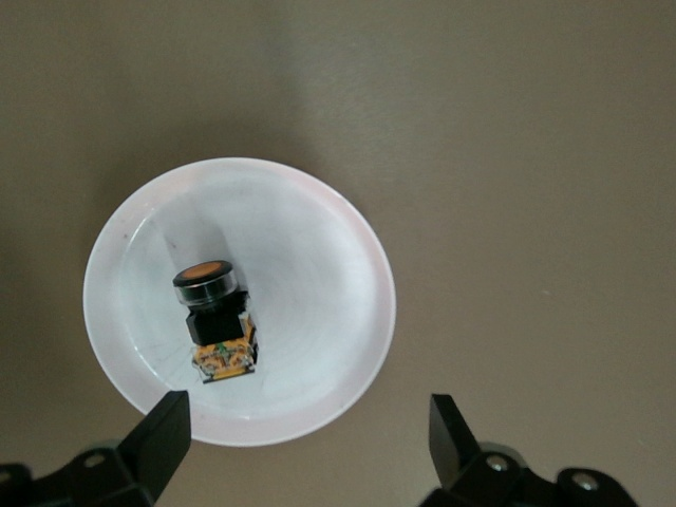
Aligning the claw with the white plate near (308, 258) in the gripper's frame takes 0.01 m left and 0.05 m up.
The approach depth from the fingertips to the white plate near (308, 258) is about 0.10 m.
